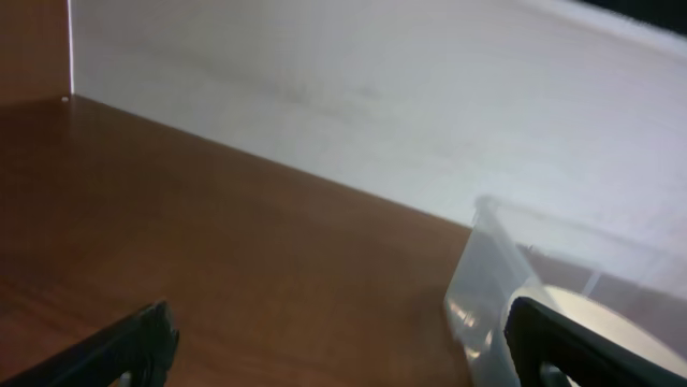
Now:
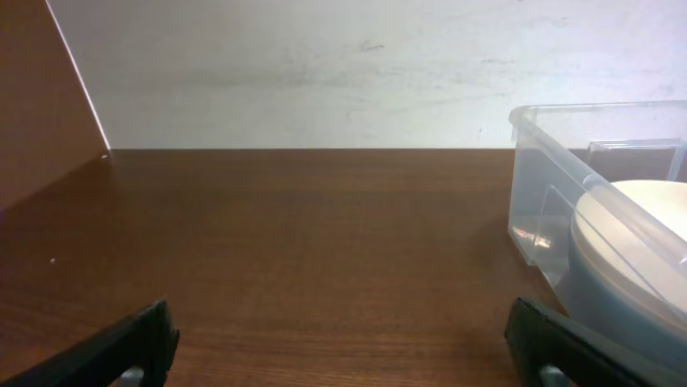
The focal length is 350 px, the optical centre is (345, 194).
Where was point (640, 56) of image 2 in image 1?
[584, 183]
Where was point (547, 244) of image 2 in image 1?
[476, 324]
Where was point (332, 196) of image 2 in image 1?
[291, 218]
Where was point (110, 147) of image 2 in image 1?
[73, 91]
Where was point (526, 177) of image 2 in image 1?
[473, 258]
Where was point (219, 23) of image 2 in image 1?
[237, 19]
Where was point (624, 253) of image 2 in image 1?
hidden
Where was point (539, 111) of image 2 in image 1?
[501, 204]
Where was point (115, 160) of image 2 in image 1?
[76, 108]
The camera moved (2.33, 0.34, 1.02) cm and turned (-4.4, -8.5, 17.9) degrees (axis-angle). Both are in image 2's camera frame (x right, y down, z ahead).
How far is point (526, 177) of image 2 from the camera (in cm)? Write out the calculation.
Same point in image 1: (473, 258)
Lens distortion: small
With the camera's turn undone = (473, 258) rotated by (4.4, 8.5, -17.9) degrees = (544, 181)
Disparity in x = 544 - 526 = 18 px
Pixels from centre = 544 - 345 = 199 px
Depth = (focal length · move right - pixels from centre · move ahead) / disparity = (350 · 2.33 - 199 · 1.02) / 18 = (815.5 - 202.98) / 18 = 612.52 / 18 = 34.0 cm
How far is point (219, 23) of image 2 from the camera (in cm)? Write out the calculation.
Same point in image 1: (237, 19)
Lens distortion: small
With the camera's turn undone = (237, 19) rotated by (4.4, 8.5, -17.9) degrees = (236, 27)
Disparity in x = 236 - 219 = 17 px
Pixels from centre = 236 - 345 = -109 px
Depth = (focal length · move right - pixels from centre · move ahead) / disparity = (350 · 2.33 - (-109) · 1.02) / 17 = (815.5 - (-111.18)) / 17 = 926.68 / 17 = 54.5 cm
